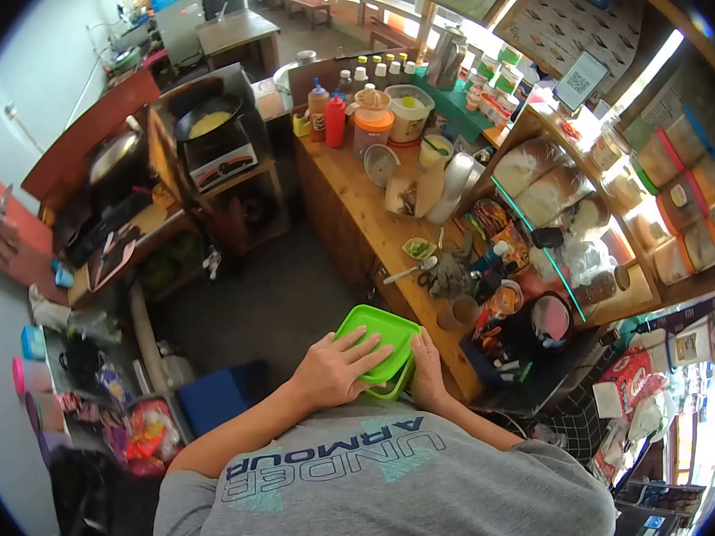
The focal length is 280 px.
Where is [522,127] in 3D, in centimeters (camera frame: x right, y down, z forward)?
(36.2, -31.4, 47.0)

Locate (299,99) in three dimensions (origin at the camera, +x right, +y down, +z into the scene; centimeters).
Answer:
(-21.0, -61.2, 84.7)

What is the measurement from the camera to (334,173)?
0.90 m

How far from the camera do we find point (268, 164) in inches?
42.61

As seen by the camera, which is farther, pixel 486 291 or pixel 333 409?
pixel 486 291

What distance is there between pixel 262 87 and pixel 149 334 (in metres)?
1.49

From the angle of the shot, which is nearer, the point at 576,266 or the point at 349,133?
the point at 576,266

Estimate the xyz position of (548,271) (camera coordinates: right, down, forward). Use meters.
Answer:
(0.498, 0.006, 0.593)

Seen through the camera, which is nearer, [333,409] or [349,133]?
[333,409]

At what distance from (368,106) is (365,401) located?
0.77 metres

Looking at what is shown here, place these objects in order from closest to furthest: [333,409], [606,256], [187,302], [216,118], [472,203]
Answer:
[333,409], [606,256], [472,203], [216,118], [187,302]

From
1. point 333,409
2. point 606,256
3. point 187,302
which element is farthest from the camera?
point 187,302

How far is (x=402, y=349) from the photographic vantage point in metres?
0.38

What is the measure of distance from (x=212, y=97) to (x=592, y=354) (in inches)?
63.94

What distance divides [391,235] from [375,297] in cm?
26.5

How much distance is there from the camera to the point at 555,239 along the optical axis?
56.2 centimetres

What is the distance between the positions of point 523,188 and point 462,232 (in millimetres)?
301

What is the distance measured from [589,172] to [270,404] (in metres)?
0.69

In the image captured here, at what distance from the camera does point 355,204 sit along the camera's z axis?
2.856 ft

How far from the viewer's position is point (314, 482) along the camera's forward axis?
19.7 cm

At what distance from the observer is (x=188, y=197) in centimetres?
95.5

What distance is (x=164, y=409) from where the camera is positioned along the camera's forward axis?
764 mm

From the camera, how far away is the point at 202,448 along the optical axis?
0.28m
